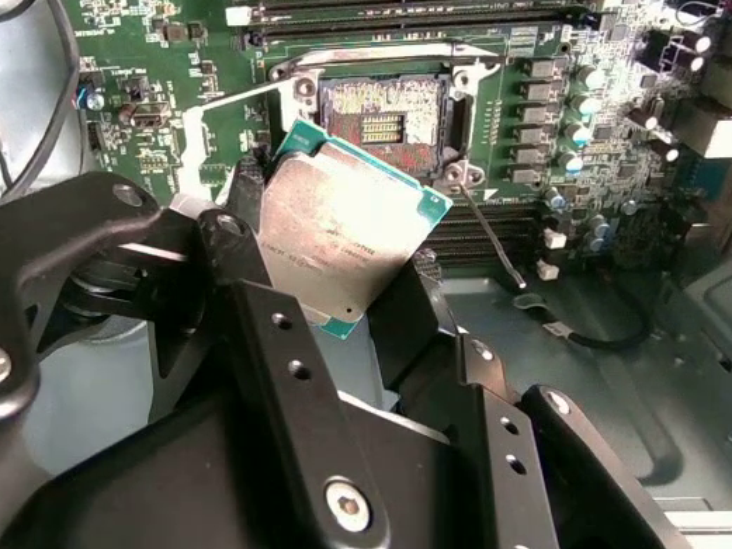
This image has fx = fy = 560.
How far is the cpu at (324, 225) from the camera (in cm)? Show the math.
Physical span: about 4.1 cm
Endpoints: (265, 188), (397, 271)
Apparent span = sqrt((397 - 265)^2 + (271 - 188)^2) = 156 px
Distance = focal length * physical span / apparent span = 560 * 4.1 / 156 = 14.7 cm
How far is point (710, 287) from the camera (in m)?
0.25
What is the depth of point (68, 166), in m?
0.30
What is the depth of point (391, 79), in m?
0.25
